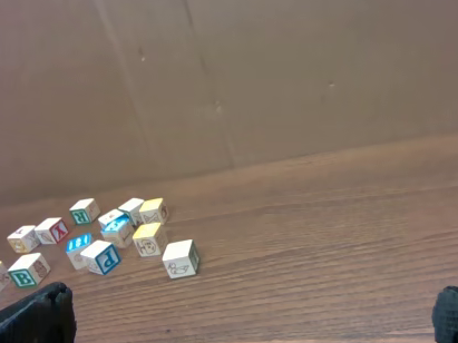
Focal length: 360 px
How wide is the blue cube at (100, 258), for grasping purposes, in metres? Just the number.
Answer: 0.044
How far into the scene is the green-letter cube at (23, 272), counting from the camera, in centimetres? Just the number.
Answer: 45.9
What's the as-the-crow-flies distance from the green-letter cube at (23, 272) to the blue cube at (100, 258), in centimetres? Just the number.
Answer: 10.8
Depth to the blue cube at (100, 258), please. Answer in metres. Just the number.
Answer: 0.446
